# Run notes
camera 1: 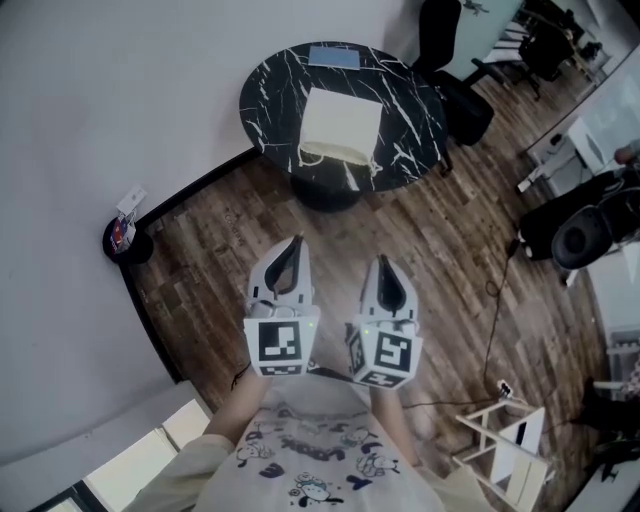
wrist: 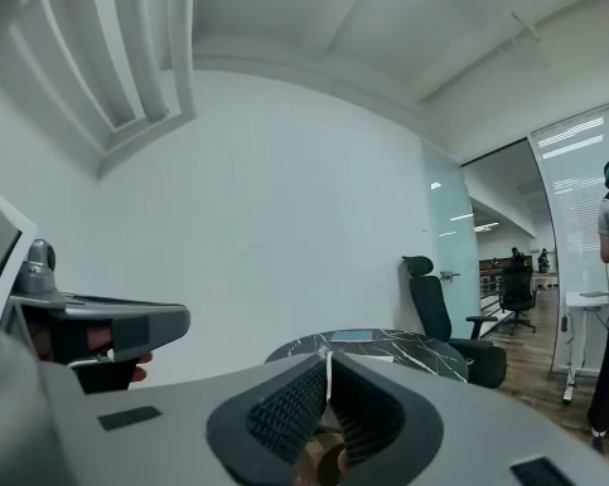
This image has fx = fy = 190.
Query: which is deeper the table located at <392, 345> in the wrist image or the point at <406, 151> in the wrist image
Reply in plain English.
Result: The point at <406, 151> in the wrist image is the farther one.
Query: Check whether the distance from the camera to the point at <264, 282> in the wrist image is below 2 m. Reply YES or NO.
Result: YES
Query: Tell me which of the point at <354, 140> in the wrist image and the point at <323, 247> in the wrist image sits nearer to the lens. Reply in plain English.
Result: the point at <323, 247> in the wrist image
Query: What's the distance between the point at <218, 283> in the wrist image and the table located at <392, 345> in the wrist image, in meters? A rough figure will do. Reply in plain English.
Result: I'd say 0.90 m.
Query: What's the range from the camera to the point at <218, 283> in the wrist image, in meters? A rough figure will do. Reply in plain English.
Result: 0.92 m.
